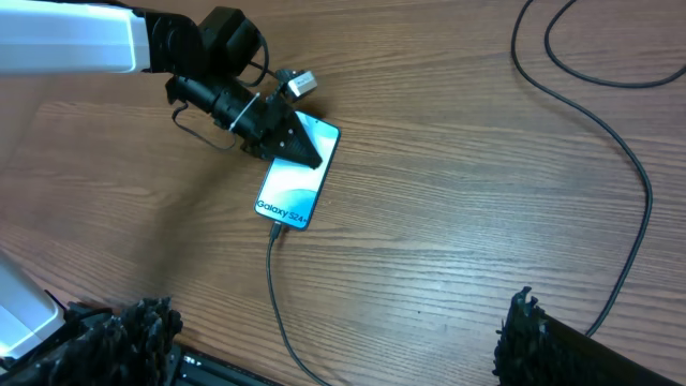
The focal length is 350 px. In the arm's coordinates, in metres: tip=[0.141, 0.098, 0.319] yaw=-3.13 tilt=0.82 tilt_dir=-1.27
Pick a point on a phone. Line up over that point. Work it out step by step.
Phone: pixel (294, 181)
Where the gripper would land: (427, 317)
Gap right in the picture ≈ -0.166 m
Gap up in the picture ≈ 0.178 m
Picture right, in the arm's axes = (cos(yaw), sin(yaw)) = (cos(-3.13), sin(-3.13)) = (-1.000, -0.012)
Picture up, in the arm's axes = (-sin(yaw), cos(yaw)) = (0.012, -1.000)
Move = gap right × picture right + gap up × picture up = -0.166 × (-1.000, -0.012) + 0.178 × (0.012, -1.000) = (0.168, -0.176) m
Target = tip + move = (0.141, 0.098) + (0.168, -0.176) = (0.309, -0.078) m
Distance to move = √(0.168² + (-0.176)²) = 0.243 m
Already lined up (within 0.02 m)? 0.243 ≥ 0.02, so no
